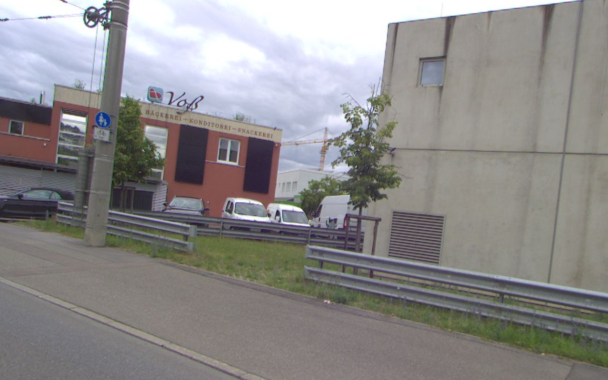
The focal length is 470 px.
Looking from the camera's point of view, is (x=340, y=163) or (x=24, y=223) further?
(x=24, y=223)

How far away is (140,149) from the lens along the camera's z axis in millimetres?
18304

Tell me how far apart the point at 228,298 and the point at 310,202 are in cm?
2761

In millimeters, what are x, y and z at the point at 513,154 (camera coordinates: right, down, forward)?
(5444, -893, 11924)

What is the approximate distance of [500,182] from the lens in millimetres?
12011

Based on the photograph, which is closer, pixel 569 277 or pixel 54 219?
pixel 569 277

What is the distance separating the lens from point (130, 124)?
18122 mm

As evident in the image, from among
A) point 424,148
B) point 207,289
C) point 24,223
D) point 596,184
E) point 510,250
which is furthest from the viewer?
point 24,223

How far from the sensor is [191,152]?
101 ft

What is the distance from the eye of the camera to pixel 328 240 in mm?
21863

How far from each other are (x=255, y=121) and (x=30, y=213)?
17096 mm

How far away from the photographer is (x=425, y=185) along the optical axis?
13.2m

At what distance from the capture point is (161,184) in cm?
3035

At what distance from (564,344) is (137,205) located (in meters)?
16.8

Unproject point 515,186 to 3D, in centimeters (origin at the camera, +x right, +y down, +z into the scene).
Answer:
(548, -9, 1178)

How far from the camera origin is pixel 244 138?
3190 cm

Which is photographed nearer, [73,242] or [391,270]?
[391,270]

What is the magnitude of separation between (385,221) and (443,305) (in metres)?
5.52

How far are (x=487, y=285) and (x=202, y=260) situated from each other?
7.10 metres

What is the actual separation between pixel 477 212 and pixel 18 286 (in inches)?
404

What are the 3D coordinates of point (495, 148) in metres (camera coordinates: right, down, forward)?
(5.07, -1.06, 12.21)

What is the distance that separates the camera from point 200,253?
13356 millimetres

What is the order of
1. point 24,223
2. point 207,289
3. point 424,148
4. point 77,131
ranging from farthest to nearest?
point 77,131 → point 24,223 → point 424,148 → point 207,289
